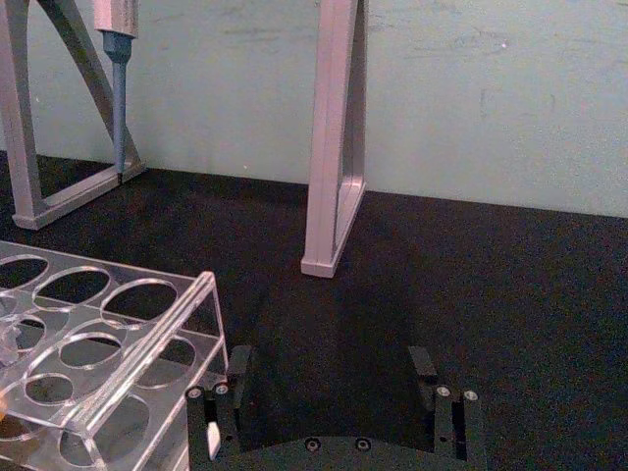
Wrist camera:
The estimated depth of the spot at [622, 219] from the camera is 38 cm.
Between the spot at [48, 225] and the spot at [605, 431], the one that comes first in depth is the spot at [605, 431].
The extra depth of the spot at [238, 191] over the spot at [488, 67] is 8 cm.
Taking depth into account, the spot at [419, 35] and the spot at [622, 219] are 27 cm apart.
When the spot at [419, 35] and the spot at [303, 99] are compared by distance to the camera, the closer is the spot at [419, 35].
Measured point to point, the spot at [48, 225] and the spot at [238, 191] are 19 cm apart.
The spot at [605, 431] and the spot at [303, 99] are 37 cm apart.
